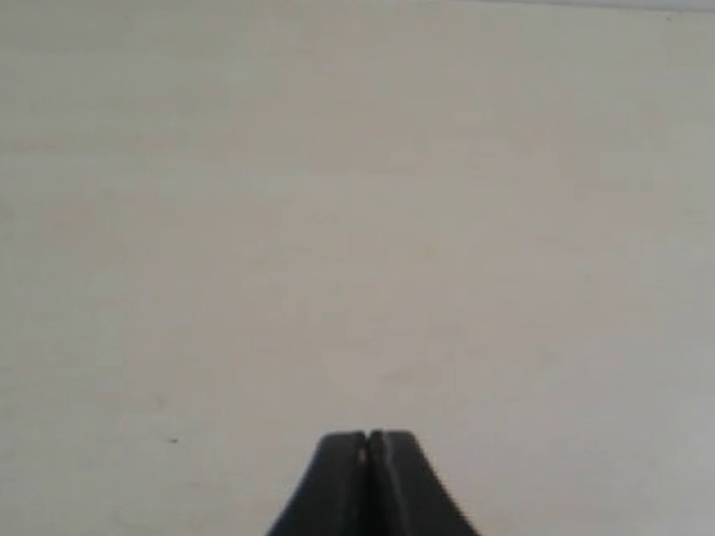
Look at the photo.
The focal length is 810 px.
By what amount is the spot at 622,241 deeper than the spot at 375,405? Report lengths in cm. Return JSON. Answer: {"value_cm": 7.8}
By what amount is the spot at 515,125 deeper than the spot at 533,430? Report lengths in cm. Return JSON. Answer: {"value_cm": 8.8}
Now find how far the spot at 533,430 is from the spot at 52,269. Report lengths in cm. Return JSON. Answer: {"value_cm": 19.4}
